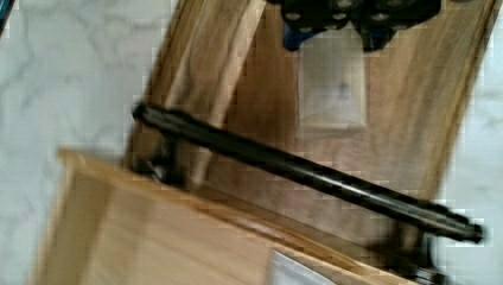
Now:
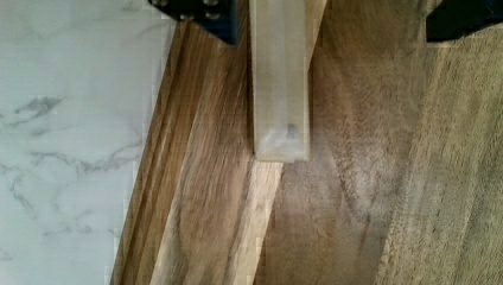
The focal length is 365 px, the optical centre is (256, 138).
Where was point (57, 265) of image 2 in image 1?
[111, 88]
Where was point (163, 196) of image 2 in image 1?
[182, 43]
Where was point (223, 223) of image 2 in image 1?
[217, 62]
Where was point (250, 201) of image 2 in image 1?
[235, 50]
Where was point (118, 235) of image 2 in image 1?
[151, 72]
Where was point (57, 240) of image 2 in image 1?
[113, 72]
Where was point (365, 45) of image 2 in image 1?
out of view
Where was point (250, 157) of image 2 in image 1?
[238, 23]
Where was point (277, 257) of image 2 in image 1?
[247, 84]
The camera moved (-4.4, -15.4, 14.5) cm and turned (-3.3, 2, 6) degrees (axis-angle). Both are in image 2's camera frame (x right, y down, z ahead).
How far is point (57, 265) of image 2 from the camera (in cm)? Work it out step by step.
Same point in image 1: (111, 88)
Lens distortion: small
Corrected for the turn = (111, 88) rotated by (3.3, -2, -6) degrees = (89, 82)
Disparity in y = 82 - 265 = -183 px
Pixels from centre = 82 - 138 = -56 px
Depth = (focal length × move down - pixels from centre × move ahead) / disparity = (365 × (-15.4) - (-56) × 14.5) / (-183) = (-5621 - (-812)) / (-183) = -4809 / (-183) = 26.3 cm
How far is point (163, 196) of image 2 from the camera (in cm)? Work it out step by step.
Same point in image 1: (182, 43)
Lens distortion: small
Corrected for the turn = (182, 43) rotated by (3.3, -2, -6) degrees = (156, 29)
Disparity in y = 29 - 196 = -167 px
Pixels from centre = 29 - 138 = -109 px
Depth = (focal length × move down - pixels from centre × move ahead) / disparity = (365 × (-15.4) - (-109) × 14.5) / (-167) = (-5621 - (-1580.5)) / (-167) = -4040.5 / (-167) = 24.2 cm
